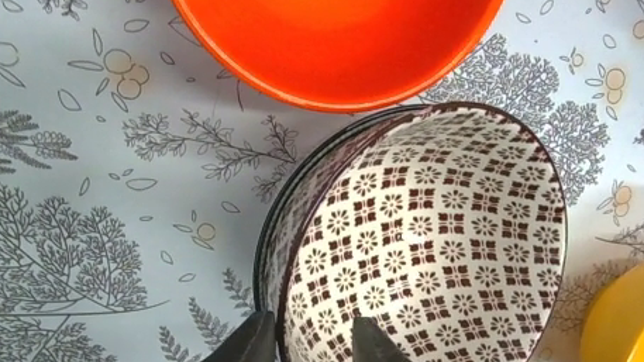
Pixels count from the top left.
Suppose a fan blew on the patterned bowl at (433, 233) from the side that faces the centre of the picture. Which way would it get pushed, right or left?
Right

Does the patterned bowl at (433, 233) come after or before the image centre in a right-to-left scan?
Before

